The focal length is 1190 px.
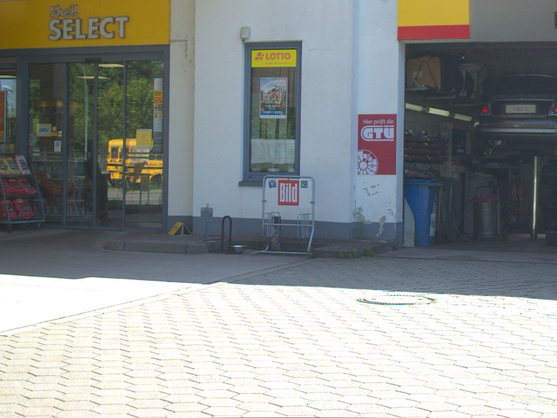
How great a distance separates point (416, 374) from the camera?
742 centimetres

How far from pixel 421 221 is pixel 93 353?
35.8 ft

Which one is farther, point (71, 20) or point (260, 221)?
point (71, 20)

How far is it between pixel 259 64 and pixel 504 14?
12.5ft

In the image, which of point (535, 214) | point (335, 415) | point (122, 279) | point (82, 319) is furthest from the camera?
point (535, 214)

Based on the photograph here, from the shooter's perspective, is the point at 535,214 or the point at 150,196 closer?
the point at 150,196

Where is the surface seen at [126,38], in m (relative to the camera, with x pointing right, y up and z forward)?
(-2.50, 2.78, 19.55)

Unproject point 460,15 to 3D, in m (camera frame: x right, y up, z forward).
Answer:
(2.65, 2.80, 17.35)

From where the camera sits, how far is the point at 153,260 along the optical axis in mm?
14489

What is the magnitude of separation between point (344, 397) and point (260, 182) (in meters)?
11.8

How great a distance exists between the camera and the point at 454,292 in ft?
37.6

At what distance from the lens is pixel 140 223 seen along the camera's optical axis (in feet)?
63.9

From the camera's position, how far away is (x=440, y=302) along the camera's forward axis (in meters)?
10.6

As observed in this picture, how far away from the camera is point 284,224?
57.3 feet

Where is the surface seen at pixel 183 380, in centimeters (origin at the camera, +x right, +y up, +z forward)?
(-57, -101, 709)

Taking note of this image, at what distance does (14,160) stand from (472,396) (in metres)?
13.9

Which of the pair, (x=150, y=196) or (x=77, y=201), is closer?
(x=150, y=196)

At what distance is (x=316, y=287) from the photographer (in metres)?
11.8

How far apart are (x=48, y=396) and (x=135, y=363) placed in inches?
40.4

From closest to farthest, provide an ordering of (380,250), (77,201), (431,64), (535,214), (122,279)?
(122,279)
(380,250)
(431,64)
(77,201)
(535,214)

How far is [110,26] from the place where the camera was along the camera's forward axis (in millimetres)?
19528

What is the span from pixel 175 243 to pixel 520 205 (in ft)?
30.2

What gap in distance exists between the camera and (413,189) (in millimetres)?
18170
